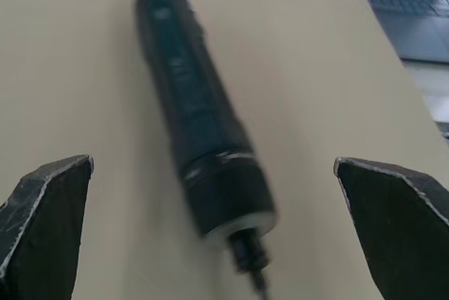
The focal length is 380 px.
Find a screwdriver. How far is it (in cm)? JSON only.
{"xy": [199, 121], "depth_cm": 16.7}
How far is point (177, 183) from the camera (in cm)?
18.1
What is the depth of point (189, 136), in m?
0.164
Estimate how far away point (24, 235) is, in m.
0.063
